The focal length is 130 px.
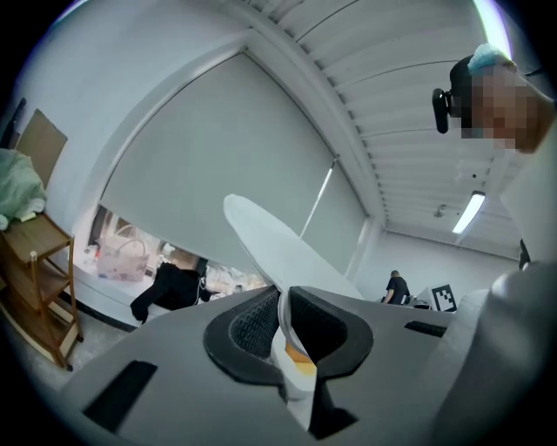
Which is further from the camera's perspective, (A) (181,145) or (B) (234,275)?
(B) (234,275)

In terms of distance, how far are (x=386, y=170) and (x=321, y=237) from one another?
152.0 cm

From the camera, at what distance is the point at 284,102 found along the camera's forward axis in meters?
1.041

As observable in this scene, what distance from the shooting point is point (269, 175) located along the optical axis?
3.636ft

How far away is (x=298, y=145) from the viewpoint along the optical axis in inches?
48.88

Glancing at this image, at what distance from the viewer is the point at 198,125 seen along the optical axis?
27.68 inches

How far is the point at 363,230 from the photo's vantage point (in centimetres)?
254.8

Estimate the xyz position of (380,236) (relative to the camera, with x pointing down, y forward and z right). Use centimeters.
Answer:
(32.7, 287.2, 252.5)

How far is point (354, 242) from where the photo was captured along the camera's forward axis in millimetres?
2431

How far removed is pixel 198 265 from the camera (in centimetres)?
90.7

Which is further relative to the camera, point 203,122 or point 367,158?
point 367,158

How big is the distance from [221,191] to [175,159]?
1.266 feet

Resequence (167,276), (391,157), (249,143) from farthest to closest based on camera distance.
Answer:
(391,157), (249,143), (167,276)

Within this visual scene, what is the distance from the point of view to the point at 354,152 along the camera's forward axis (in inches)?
59.07

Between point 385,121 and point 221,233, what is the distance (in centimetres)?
209.9

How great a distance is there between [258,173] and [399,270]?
3458 mm

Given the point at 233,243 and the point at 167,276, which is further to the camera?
the point at 233,243

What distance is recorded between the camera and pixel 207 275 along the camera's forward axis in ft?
4.037

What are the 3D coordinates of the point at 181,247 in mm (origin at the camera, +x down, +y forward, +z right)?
(170, 789, -703)

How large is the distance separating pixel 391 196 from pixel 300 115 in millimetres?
2213

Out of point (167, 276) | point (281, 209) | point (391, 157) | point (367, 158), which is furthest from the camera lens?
point (367, 158)

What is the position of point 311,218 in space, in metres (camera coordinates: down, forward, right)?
(-0.064, 1.518, 0.350)

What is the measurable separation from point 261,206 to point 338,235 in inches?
56.18
